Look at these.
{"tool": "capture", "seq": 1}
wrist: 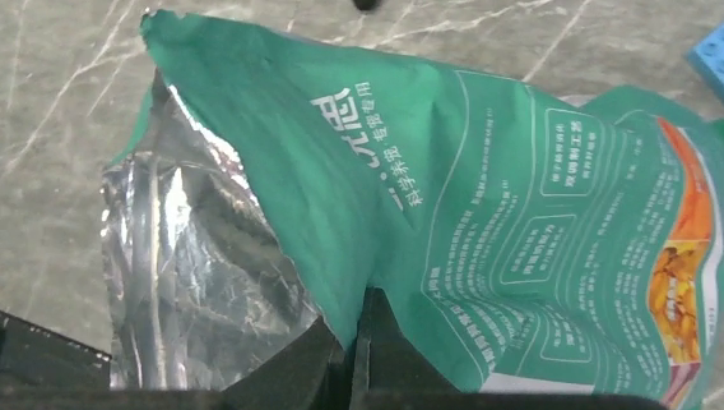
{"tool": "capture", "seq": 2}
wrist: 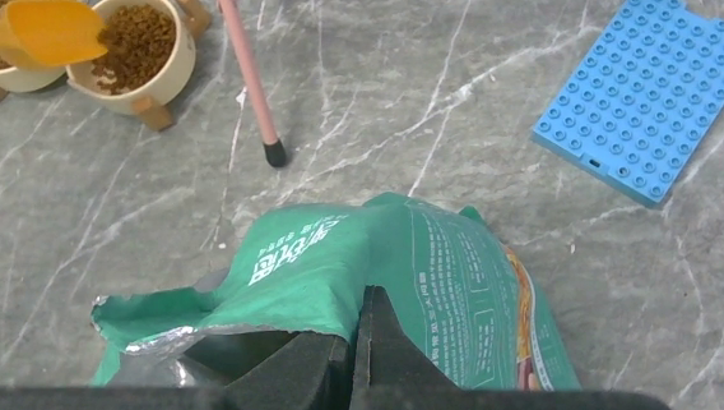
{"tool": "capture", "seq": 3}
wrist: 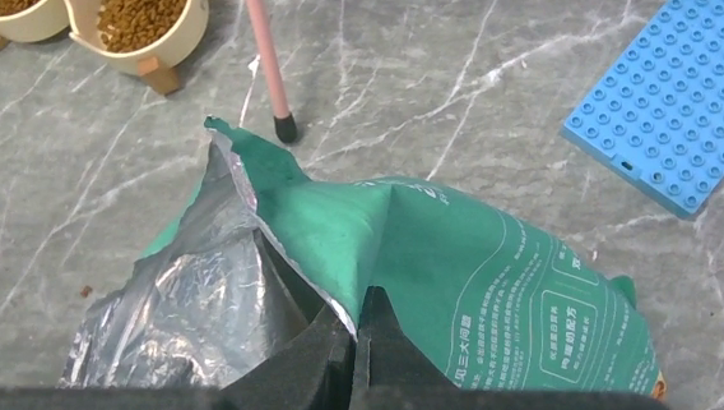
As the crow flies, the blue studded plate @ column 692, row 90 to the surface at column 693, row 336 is 205 millimeters.
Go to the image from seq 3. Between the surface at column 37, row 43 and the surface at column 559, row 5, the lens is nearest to the surface at column 559, row 5.
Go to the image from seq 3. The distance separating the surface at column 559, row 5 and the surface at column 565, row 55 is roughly 53 millimeters.
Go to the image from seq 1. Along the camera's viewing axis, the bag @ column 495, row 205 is 169 millimeters out.
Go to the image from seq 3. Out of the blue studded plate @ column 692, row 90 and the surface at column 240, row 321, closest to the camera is the surface at column 240, row 321.
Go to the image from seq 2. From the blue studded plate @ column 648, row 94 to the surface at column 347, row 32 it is 306 millimeters.
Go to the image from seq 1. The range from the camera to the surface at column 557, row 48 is 426 millimeters.
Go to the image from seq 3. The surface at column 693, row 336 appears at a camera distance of 422 millimeters.
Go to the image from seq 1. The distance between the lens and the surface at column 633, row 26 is 419 millimeters.
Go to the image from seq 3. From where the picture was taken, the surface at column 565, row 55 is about 509 millimeters away.
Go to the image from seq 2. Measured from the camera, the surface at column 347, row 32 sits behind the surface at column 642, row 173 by 122 millimeters.
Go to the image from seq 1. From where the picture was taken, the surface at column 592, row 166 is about 185 millimeters away.
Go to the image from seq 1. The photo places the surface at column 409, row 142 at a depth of 154 millimeters.
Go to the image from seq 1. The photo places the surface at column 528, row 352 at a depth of 165 millimeters.
